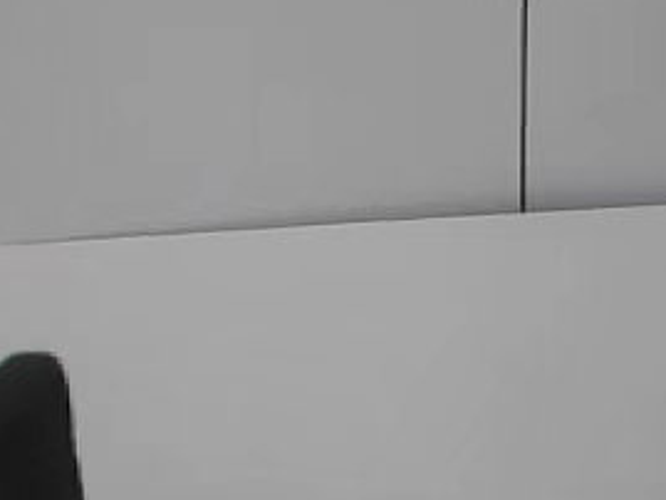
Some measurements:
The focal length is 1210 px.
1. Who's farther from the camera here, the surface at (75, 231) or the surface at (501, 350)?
the surface at (75, 231)
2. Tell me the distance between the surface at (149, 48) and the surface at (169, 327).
16.1 cm
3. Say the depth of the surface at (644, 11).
69.7 cm
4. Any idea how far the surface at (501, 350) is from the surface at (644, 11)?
21.9 cm
